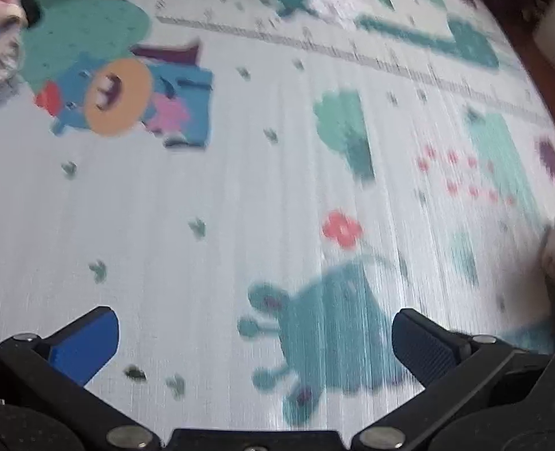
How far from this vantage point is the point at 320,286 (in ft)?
1.769

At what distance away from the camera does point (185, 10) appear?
2.448 feet

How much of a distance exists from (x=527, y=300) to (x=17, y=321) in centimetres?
75.7

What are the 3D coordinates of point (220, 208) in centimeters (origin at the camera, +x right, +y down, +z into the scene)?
(-7.4, -2.2, 55.4)

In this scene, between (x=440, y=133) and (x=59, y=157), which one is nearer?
(x=59, y=157)

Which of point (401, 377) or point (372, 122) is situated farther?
point (372, 122)

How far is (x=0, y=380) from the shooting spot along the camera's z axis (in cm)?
7.7

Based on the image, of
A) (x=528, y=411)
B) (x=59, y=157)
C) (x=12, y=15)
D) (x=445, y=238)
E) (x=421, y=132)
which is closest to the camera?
(x=528, y=411)

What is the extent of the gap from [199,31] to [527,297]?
2.483 feet

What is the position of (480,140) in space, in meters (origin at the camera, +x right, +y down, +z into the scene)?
(0.423, -0.172, 0.798)

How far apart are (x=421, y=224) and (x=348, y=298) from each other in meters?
0.188

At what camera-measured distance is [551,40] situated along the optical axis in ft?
3.957

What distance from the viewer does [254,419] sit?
1.435 ft

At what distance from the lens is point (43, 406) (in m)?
0.068

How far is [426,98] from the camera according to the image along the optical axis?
0.810m

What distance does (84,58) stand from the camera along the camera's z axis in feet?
2.039

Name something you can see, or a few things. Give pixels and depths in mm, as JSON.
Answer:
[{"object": "play mat", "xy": [254, 187], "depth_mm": 584}]
